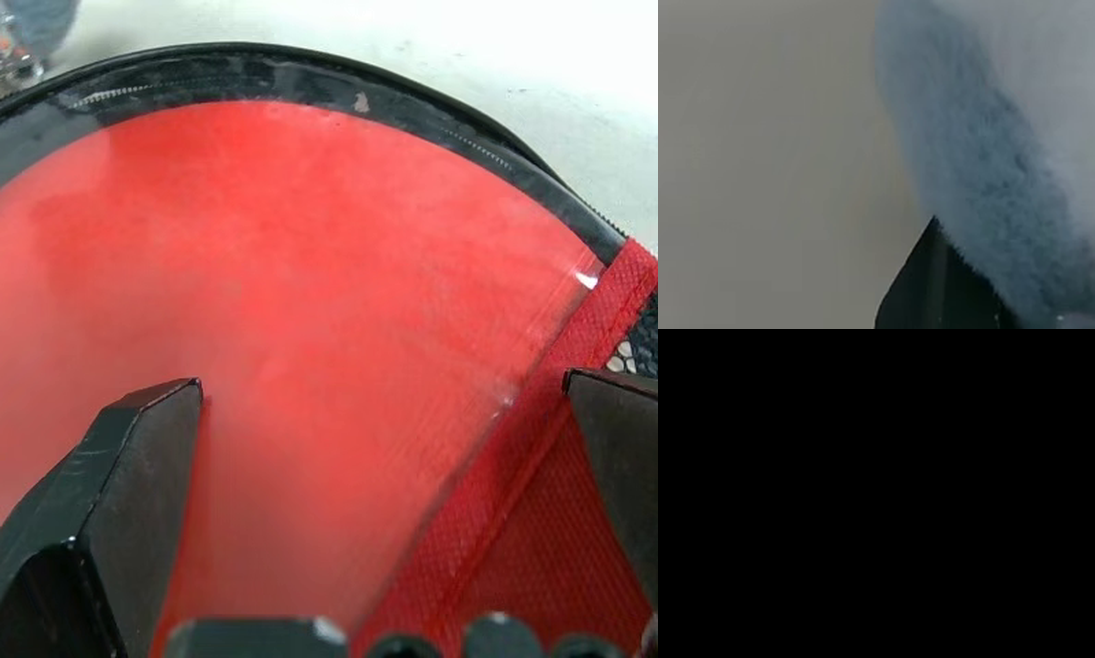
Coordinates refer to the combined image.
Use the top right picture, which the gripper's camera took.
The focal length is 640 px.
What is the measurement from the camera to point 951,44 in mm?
70

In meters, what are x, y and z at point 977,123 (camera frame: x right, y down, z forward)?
(0.011, -0.004, 0.067)

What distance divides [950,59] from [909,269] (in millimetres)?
24

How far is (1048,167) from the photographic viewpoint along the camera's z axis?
6.1cm

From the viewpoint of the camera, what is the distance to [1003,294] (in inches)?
2.57

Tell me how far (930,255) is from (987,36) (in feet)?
0.083

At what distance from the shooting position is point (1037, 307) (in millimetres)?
64

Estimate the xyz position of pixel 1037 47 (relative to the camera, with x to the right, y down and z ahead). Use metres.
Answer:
(0.017, -0.012, 0.065)

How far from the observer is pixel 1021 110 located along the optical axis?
6.4 cm

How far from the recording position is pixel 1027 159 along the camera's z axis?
0.205ft

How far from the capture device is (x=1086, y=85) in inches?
2.45

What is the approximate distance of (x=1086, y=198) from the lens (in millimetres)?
60

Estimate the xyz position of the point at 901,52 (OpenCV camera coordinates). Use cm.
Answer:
(0.3, -1.4, 7.8)

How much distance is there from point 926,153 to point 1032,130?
0.047 ft

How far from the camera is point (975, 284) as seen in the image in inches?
2.65

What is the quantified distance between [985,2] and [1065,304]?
3.3cm
